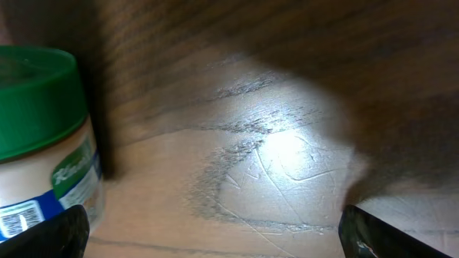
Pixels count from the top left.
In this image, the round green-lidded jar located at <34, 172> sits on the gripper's left.
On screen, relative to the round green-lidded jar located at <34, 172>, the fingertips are lower.
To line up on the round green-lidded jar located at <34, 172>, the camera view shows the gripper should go up.
